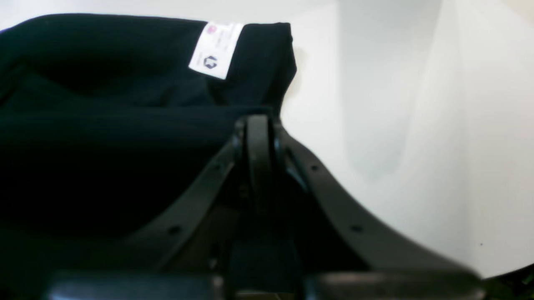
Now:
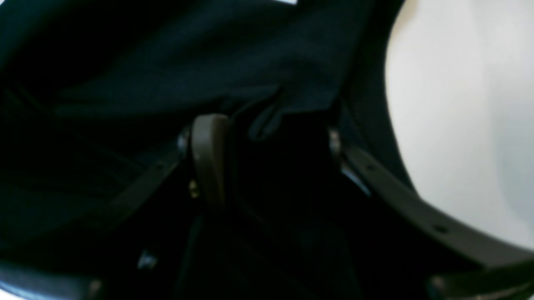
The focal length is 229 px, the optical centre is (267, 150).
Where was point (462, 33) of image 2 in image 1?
[334, 81]
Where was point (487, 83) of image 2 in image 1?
[345, 108]
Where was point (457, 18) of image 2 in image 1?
[332, 73]
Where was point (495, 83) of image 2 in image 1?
[348, 109]
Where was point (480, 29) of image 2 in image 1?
[343, 80]
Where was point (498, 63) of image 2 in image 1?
[351, 99]
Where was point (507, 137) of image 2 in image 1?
[352, 137]
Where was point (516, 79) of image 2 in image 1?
[359, 108]
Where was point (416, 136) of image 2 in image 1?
[307, 133]
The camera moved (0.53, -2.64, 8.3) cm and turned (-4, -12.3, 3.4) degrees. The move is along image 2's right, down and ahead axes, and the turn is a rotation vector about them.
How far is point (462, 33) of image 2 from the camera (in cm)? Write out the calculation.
In image 1: (334, 81)
Lens distortion: small
With the camera's turn undone = (334, 81) rotated by (4, 12.3, -3.4) degrees = (389, 50)
Shift in x = 389 − 462 = -73 px
Pixels from centre = 389 − 267 = 122 px
Depth = (focal length × move right − pixels from centre × move ahead) ÷ shift = (229 × 0.53 − 122 × 8.3) ÷ (-73) = (121.37 − 1012.6) ÷ (-73) = -891.23 ÷ (-73) = 12.2 cm
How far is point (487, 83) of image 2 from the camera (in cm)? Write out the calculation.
In image 1: (345, 108)
Lens distortion: small
With the camera's turn undone = (345, 108) rotated by (4, 12.3, -3.4) degrees = (404, 79)
Shift in x = 404 − 487 = -83 px
Pixels from centre = 404 − 267 = 137 px
Depth = (focal length × move right − pixels from centre × move ahead) ÷ shift = (229 × 0.53 − 137 × 8.3) ÷ (-83) = (121.37 − 1137.1) ÷ (-83) = -1015.73 ÷ (-83) = 12.2 cm
